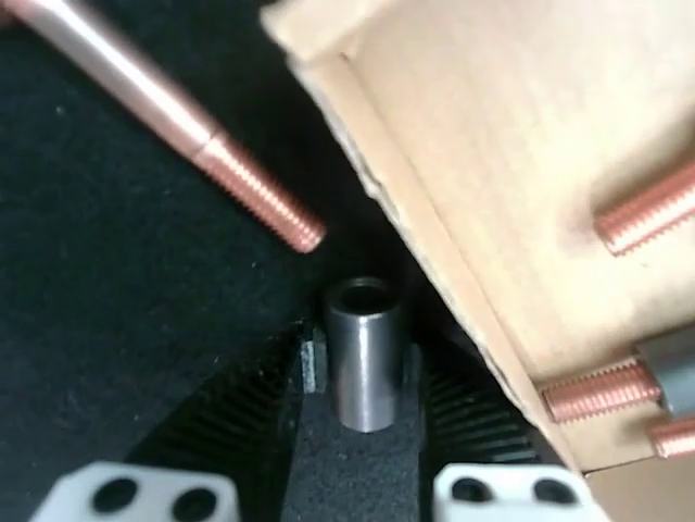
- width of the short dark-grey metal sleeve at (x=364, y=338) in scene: 0.7 inches
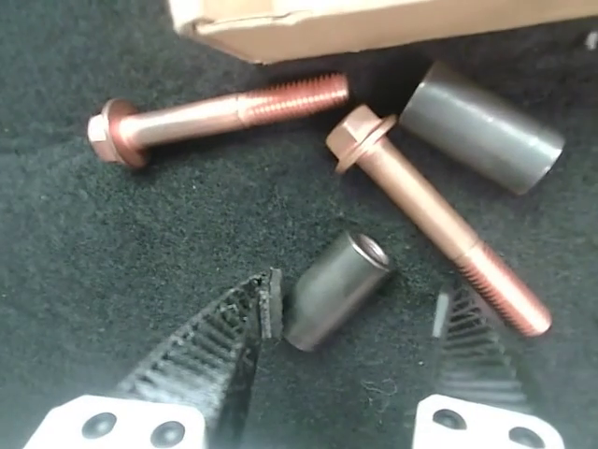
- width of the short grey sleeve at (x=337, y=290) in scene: 0.7 inches
